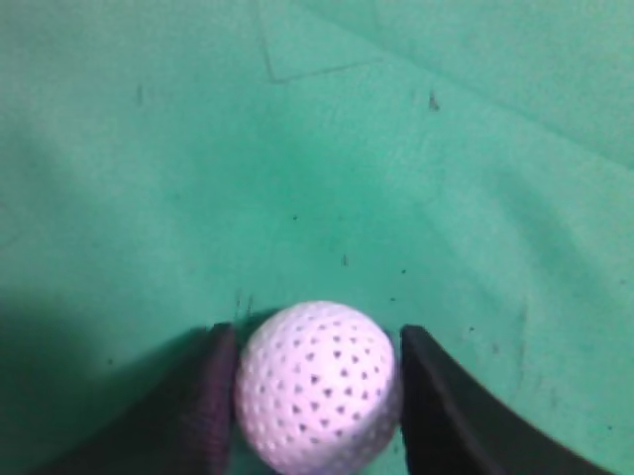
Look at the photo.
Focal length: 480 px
Question: From the camera, how far is the ball seen at (x=317, y=387)? Measure in centimeters. Leave out the unit.
Answer: 9.8

Question: please estimate depth for the spot at pixel (x=458, y=89)
Measure in centimeters. Leave out the unit.
Answer: 13.1

Question: Determine whether the spot at pixel (x=209, y=388) is positioned at a distance of less than 15cm from the camera.
Answer: yep

Question: Depth to the spot at pixel (x=198, y=363), please. Measure in centimeters. Leave out the unit.
Answer: 9.3

Question: What distance is the spot at pixel (x=302, y=379) from the camera at? Measure in centimeters. Leave out the unit.
Answer: 9.9

Question: Give me the range from the camera to the spot at pixel (x=343, y=282). Measure in centimeters. Leave out the unit.
Answer: 13.3

Question: Distance between the spot at pixel (x=302, y=379) and the spot at pixel (x=198, y=363) please
Measure in centimeters. Leave out the unit.
Answer: 2.1

Question: The spot at pixel (x=277, y=346) or the spot at pixel (x=319, y=294), which one's closer?
Answer: spot at pixel (x=277, y=346)

